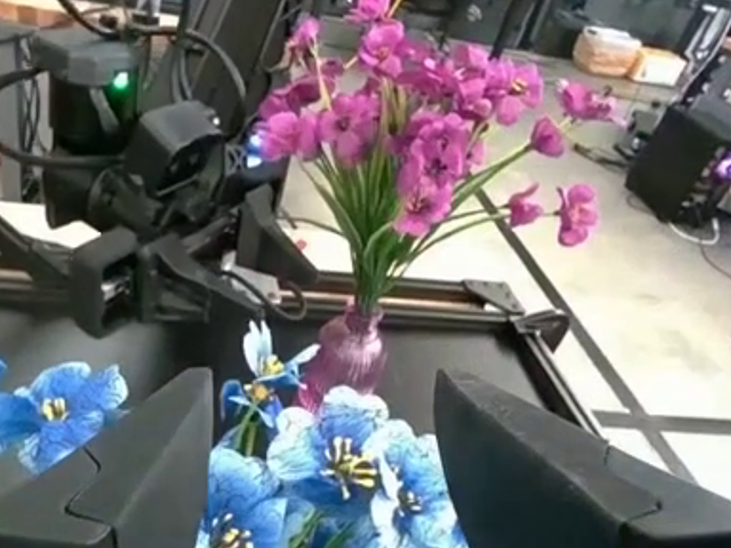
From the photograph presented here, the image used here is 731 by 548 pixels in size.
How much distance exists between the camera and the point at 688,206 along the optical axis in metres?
3.359

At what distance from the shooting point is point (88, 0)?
138.7 cm

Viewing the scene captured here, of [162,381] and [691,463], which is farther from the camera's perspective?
[691,463]

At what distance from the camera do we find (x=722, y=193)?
3339mm

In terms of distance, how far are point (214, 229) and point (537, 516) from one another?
366 mm

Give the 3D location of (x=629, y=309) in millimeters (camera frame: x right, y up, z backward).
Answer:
(1028, -142, -2600)

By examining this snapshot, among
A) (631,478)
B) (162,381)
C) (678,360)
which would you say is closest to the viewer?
(631,478)

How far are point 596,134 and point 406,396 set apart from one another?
13.743 ft

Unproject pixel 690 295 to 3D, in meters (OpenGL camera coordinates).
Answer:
(1.359, -0.096, -2.818)

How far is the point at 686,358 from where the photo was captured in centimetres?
241.0

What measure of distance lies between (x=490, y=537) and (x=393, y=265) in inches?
14.65

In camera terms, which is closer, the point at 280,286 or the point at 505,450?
the point at 505,450

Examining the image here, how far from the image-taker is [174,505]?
2.91 inches

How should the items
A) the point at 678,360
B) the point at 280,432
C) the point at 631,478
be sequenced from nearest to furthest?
the point at 631,478 < the point at 280,432 < the point at 678,360

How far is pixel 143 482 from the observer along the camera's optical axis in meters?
0.063

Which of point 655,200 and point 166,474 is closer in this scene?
point 166,474

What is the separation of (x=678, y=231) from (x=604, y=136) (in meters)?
1.227

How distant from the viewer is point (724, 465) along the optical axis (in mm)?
1969

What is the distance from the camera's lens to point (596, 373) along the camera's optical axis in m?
2.187

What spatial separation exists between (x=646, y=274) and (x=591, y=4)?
121.73 inches

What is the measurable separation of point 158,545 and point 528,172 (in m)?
3.693

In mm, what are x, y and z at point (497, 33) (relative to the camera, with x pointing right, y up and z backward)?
(893, 1669, -4492)

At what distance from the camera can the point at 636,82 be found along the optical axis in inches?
207.55
